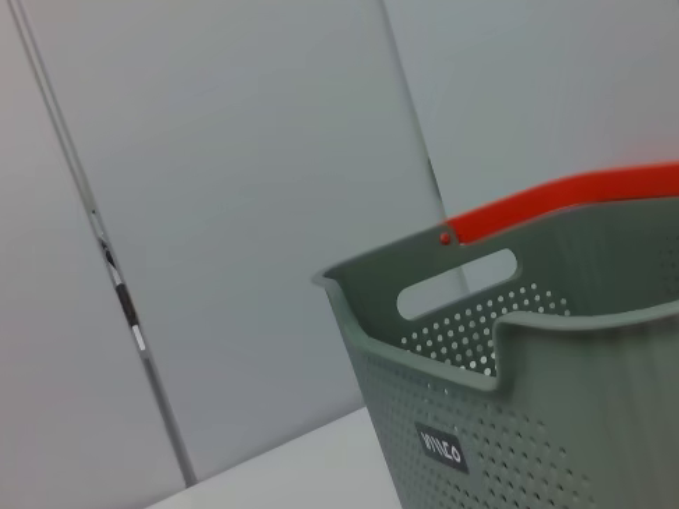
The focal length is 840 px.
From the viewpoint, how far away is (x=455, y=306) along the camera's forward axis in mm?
670

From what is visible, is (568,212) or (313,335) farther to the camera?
(313,335)

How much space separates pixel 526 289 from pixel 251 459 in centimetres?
34.8

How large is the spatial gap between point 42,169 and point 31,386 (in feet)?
0.664

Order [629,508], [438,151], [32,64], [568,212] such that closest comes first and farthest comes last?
[629,508] → [568,212] → [32,64] → [438,151]

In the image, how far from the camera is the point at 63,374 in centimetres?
80.8

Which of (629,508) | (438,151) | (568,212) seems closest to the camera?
(629,508)

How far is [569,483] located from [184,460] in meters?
0.551

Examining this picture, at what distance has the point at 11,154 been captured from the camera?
0.787 metres

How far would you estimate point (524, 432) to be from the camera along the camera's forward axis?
382 mm

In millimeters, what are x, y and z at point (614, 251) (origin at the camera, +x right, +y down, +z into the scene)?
(216, -2, 663)

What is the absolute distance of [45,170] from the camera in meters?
0.797

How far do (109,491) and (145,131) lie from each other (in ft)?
1.138

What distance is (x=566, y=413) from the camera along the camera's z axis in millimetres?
347

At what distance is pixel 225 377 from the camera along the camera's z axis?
0.859 metres

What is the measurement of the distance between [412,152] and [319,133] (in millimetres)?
109

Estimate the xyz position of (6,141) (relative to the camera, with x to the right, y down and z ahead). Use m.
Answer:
(-0.306, -0.104, 0.785)

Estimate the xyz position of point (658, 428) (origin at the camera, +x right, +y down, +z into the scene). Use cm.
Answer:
(12.0, 6.5, 31.9)

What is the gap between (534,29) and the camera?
0.719m

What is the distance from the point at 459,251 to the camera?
2.190ft

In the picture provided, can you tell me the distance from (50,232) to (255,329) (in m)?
0.220

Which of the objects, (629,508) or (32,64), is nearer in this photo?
(629,508)

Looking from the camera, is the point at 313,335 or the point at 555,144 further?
the point at 313,335
